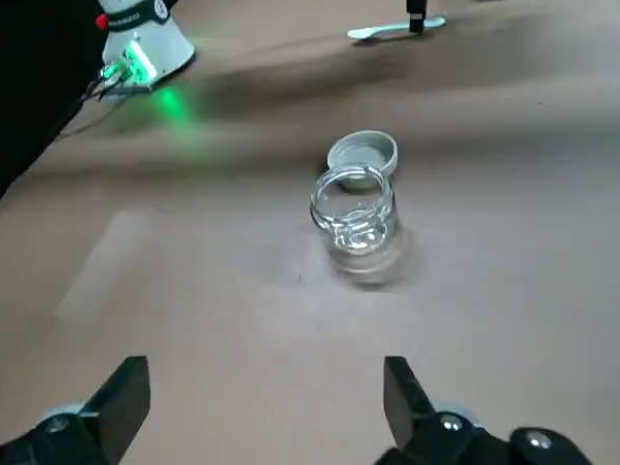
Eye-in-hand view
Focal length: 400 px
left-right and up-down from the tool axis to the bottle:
right: 7.0 cm / up: 2.7 cm
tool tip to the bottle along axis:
24.3 cm
